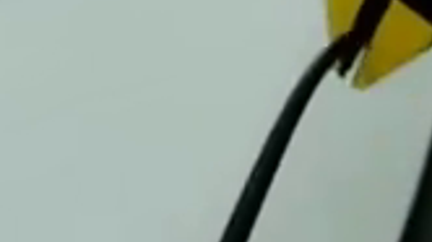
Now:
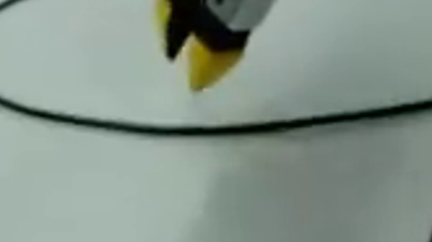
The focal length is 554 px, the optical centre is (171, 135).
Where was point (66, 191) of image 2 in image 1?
[26, 196]
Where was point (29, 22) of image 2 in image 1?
out of view
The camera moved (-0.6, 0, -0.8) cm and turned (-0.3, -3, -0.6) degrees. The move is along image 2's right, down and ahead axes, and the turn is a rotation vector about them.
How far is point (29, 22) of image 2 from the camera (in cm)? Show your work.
In image 1: out of view, so can't triangulate
Depth by eye: about 48.2 cm
